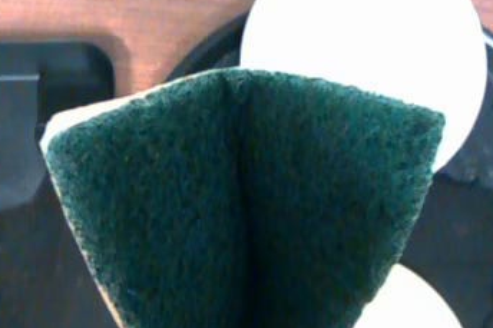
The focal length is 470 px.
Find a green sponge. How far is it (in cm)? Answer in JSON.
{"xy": [241, 179], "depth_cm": 8.0}
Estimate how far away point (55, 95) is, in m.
0.347
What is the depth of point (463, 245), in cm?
36.3
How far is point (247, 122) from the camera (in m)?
0.078
